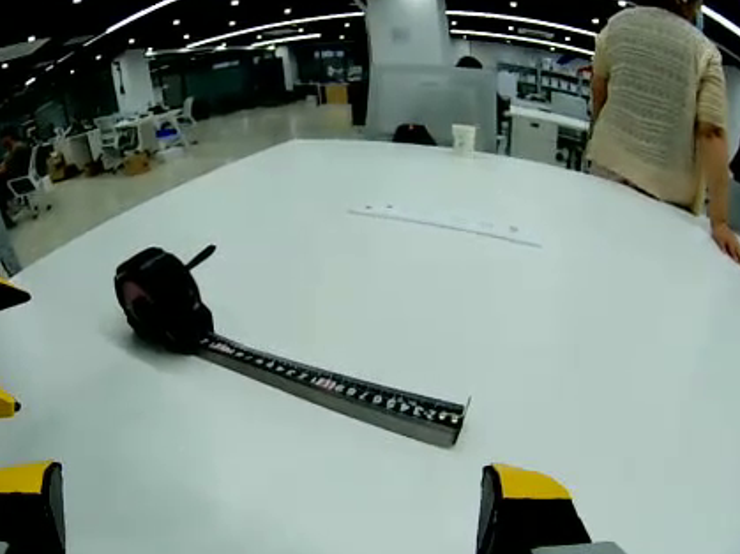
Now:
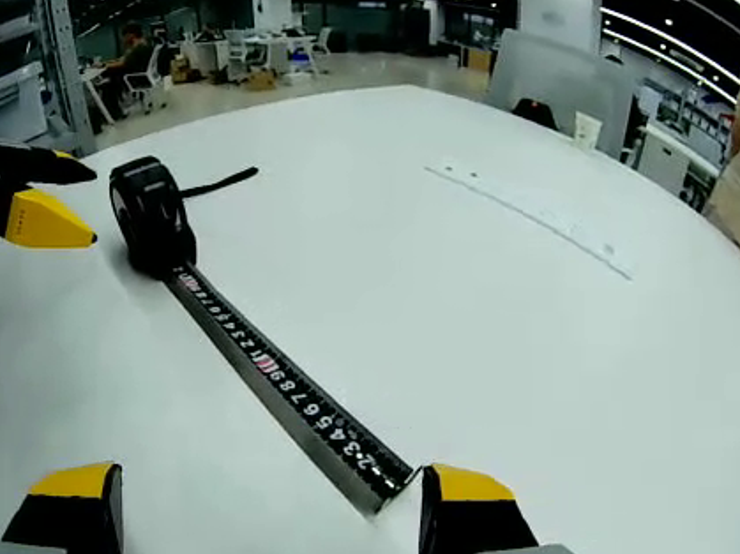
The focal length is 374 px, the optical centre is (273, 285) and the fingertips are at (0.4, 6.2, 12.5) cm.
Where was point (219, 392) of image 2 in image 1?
[300, 419]
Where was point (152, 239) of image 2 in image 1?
[174, 319]
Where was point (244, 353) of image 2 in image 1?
[306, 385]
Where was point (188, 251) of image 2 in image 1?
[207, 324]
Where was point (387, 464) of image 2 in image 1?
[448, 408]
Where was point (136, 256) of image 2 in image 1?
[160, 339]
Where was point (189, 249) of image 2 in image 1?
[208, 322]
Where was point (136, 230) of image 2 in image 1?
[158, 314]
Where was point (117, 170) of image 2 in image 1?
[127, 264]
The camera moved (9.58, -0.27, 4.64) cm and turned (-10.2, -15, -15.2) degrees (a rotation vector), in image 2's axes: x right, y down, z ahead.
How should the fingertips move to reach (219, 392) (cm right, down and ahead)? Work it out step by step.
In image 1: (300, 419)
Lens distortion: small
Without the rotation = (300, 419) rotated by (10.2, 15, 15.2) degrees = (370, 367)
Disparity in x = 370 - 219 = 151 px
Pixels from centre = 370 - 273 = 97 px
Depth = (focal length · move right - pixels from centre · move ahead) / disparity = (374 · 9.58 - 97 · 4.64) / 151 = (3582.92 - 450.08) / 151 = 3132.84 / 151 = 20.7 cm
Right of the camera ≈ -3.1 cm
Down from the camera ≈ 6.1 cm
Offset = (right, down, depth) - fingertips = (-3.1, 6.1, 20.7) - (0.4, 6.2, 12.5) = (-3.5, -0.1, 8.2) cm
Would closing now pinch that exact spot? no
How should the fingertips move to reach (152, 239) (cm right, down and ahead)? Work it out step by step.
In image 1: (174, 319)
Lens distortion: small
Without the rotation = (174, 319) rotated by (10.2, 15, 15.2) degrees = (277, 239)
Disparity in x = 277 - 152 = 125 px
Pixels from centre = 277 - 273 = 4 px
Depth = (focal length · move right - pixels from centre · move ahead) / disparity = (374 · 9.58 - 4 · 4.64) / 125 = (3582.92 - 18.56) / 125 = 3564.36 / 125 = 28.5 cm
Right of the camera ≈ -9.6 cm
Down from the camera ≈ -3.7 cm
Offset = (right, down, depth) - fingertips = (-9.6, -3.7, 28.5) - (0.4, 6.2, 12.5) = (-10.0, -9.9, 16.0) cm
Would closing now pinch that exact spot? no
